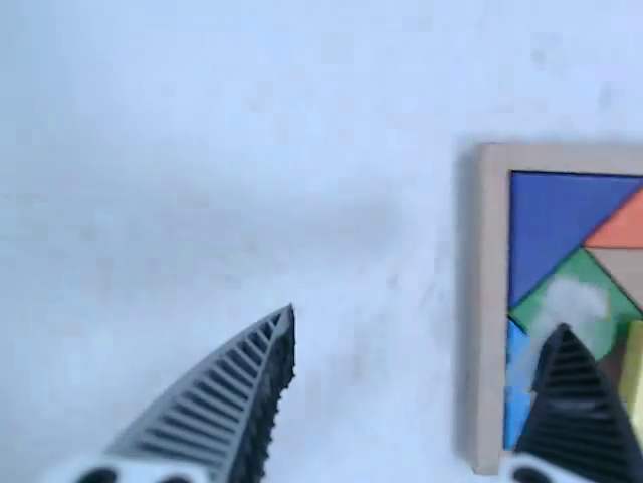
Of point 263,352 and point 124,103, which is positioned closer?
point 263,352

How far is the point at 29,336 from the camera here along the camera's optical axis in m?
0.172

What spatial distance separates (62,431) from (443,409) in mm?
145

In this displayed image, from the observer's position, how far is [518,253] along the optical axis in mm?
161

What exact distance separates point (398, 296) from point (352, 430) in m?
0.053

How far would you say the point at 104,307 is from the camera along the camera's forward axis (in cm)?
17.0

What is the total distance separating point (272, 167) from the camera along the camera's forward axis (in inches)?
6.52

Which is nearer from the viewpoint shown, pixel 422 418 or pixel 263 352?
pixel 263 352

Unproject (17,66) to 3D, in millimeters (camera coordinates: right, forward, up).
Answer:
(-111, 165, 64)

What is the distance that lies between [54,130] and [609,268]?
206 millimetres

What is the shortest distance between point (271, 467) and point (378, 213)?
104 mm

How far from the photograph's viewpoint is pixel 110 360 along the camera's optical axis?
0.172 meters

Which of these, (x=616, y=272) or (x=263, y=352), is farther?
(x=616, y=272)

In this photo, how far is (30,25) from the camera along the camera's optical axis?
0.164 m

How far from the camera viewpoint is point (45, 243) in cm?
17.0

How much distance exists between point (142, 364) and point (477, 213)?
13.6 centimetres

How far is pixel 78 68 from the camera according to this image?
0.540ft

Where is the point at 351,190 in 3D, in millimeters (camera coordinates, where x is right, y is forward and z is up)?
(11, 166, 19)

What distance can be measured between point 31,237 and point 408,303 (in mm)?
142

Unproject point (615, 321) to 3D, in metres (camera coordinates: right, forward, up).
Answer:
(0.105, 0.163, -0.029)

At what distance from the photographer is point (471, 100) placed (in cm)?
16.2
